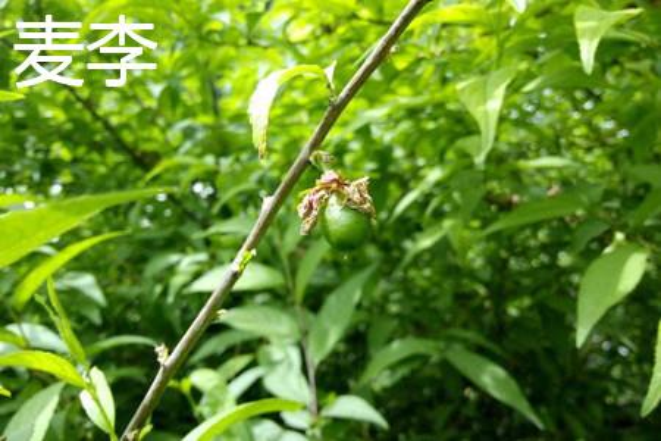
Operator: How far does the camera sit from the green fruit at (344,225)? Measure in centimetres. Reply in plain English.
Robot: That's 21.6 cm.
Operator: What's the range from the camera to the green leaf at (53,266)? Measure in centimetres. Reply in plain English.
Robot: Around 23.1 cm.
